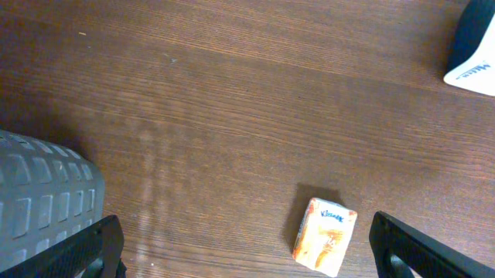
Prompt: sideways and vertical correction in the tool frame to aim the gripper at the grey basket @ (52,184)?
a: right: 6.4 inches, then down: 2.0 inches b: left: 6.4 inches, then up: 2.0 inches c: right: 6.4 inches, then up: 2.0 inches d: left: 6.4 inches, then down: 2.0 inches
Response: d

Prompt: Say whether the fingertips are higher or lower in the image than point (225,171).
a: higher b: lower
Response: b

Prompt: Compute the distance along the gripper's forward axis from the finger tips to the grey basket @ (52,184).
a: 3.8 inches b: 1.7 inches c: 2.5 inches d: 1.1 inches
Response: a

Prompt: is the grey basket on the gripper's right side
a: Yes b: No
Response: b

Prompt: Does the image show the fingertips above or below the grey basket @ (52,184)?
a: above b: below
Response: b

